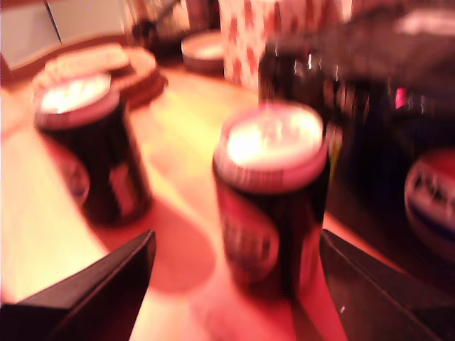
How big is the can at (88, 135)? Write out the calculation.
Real size ≈ 12.2 cm
Edges: (63, 81), (129, 220)
Apparent size = √((129 - 63)² + (220 - 81)²) = 154 px
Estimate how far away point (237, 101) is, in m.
0.457
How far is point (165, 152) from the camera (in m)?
0.370
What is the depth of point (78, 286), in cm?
8.6
